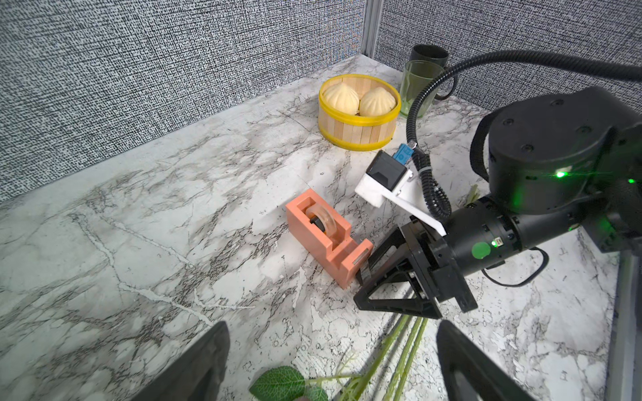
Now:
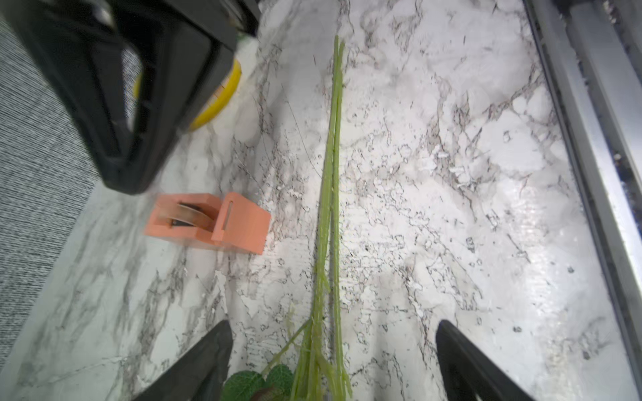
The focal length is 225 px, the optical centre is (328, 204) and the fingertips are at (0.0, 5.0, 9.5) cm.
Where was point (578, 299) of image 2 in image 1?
out of view
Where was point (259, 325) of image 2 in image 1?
[315, 341]
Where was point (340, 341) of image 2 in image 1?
out of view
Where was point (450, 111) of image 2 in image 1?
[532, 319]
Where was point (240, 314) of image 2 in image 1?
[304, 319]
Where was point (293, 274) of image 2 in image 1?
[361, 328]
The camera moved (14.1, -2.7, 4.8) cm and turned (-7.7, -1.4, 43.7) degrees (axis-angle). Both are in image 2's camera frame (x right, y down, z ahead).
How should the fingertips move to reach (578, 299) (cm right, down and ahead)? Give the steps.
Same point in image 1: out of view, so can't triangulate
Estimated depth ≈ 13.9 cm
Right of the camera ≈ 15.5 cm
Down from the camera ≈ 5.5 cm
Offset = (right, down, depth) - fingertips = (15.5, 5.5, 13.9) - (0.0, 5.0, 9.5) = (15.5, 0.5, 4.4) cm
If I closed now, would that point be between the fingertips? no
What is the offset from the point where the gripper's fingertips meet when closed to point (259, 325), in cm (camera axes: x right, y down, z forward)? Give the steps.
Same point in image 1: (315, 341)
Lens distortion: small
Corrected for the turn = (315, 341) rotated by (7.7, 1.4, -43.7) degrees = (402, 277)
Disparity in x = 402 - 259 = 143 px
Pixels from centre = 402 - 328 = 74 px
Depth = (focal length * move right - pixels from centre * move ahead) / disparity = (225 * 14.1 - 74 * 4.8) / 143 = (3172.5 - 355.2) / 143 = 2817.3 / 143 = 19.7 cm
Right of the camera ≈ -6.1 cm
Down from the camera ≈ 10.0 cm
Offset = (right, down, depth) - fingertips = (-6.1, 10.0, 19.7) - (0.0, 5.0, 9.5) = (-6.1, 5.0, 10.2) cm
If I closed now, would that point be between the fingertips? no
